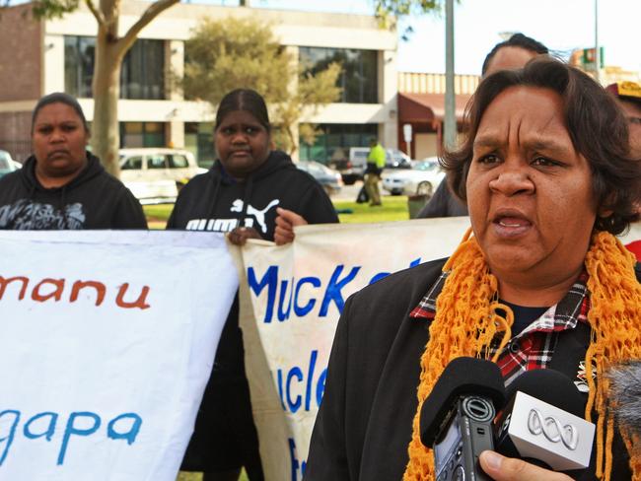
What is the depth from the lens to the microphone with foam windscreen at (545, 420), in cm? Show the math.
Opposite edges: (547, 369), (547, 467)
Real size across the line of sight ≈ 13.0 cm
Size in pixels = 467 - 369 = 98 px
Focal length ≈ 940 px
Depth = focal length * real size / size in pixels = 940 * 13.0 / 98 = 124.7 cm
